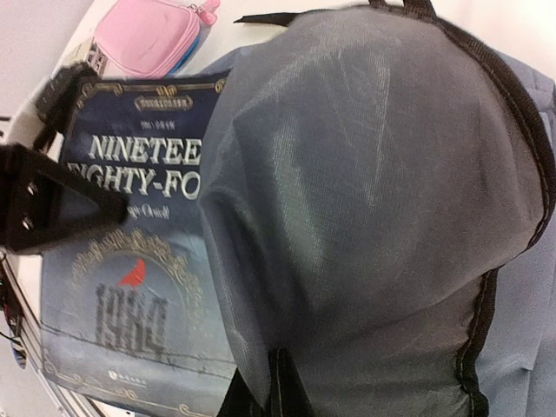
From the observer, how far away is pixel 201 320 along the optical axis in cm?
15.4

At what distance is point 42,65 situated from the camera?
0.462 metres

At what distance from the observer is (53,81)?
0.536 feet

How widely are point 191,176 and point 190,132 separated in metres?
0.028

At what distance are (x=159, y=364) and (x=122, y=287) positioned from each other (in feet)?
0.166

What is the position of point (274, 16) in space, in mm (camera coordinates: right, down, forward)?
(2, -202, 270)

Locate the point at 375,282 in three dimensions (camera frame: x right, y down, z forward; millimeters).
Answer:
(52, 37, 142)

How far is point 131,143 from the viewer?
17.0 centimetres

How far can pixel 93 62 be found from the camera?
14.35 inches

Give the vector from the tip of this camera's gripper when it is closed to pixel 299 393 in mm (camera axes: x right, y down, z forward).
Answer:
(5, -3, -27)

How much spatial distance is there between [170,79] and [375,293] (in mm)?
179

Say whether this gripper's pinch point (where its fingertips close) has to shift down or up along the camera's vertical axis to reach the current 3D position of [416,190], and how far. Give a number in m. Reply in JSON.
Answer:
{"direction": "up", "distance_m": 0.061}

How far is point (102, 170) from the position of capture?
16.7 cm

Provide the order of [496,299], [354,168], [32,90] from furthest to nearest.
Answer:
[32,90] > [496,299] > [354,168]

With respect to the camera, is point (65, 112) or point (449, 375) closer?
point (449, 375)

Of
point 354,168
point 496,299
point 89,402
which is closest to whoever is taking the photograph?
point 354,168

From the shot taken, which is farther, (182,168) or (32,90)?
(32,90)

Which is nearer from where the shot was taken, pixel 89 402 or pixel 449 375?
pixel 449 375

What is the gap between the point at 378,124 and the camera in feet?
0.457

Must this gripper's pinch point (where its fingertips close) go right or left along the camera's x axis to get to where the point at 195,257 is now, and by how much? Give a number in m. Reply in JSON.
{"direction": "left", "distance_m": 0.044}

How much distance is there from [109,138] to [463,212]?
218mm

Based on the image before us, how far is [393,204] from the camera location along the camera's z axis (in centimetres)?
13.8

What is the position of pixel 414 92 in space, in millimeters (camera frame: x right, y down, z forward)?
(78, -64, 143)

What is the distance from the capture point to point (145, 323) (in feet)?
0.506

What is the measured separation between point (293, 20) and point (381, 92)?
18.1cm

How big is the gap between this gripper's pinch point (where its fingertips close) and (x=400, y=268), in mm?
82

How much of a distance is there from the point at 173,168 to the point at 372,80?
12.1 centimetres
